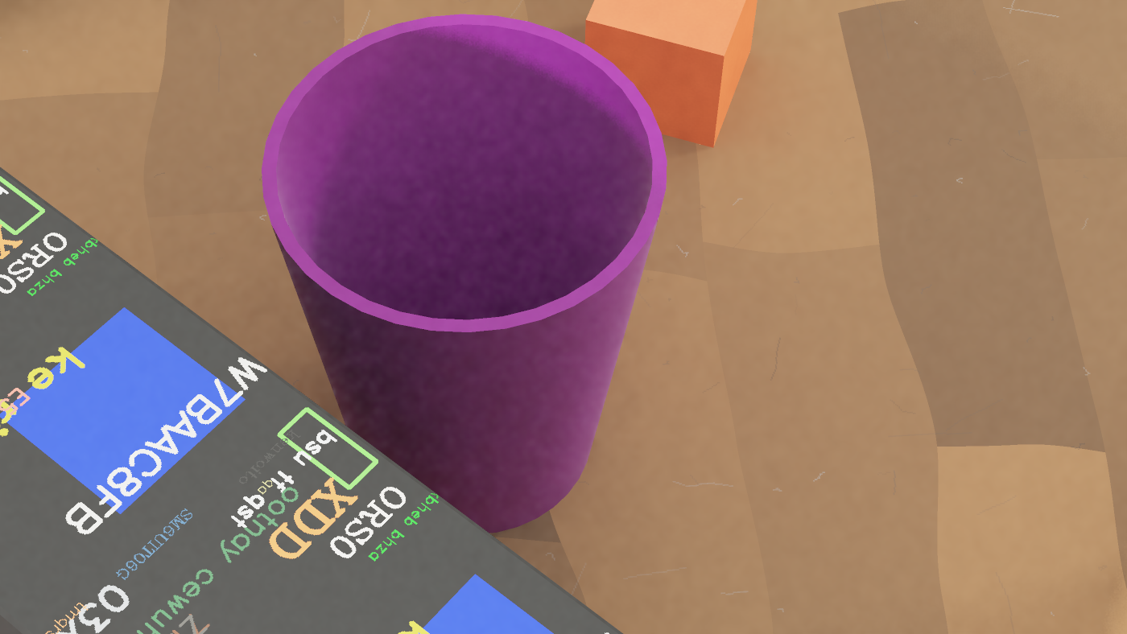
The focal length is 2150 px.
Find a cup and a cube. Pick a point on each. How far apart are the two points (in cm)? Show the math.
Cup: pixel (468, 227), depth ≈ 51.8 cm
Cube: pixel (678, 56), depth ≈ 56.3 cm
Gap in the image plane ≈ 7.0 cm
Depth gap = 56.3 - 51.8 = 4.5 cm
Distance = √(gap in the image plane² + depth gap²) = √(7.0² + 4.5²) = 8.3 cm
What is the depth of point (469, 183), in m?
0.51
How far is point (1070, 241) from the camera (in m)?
0.57
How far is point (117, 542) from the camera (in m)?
0.32
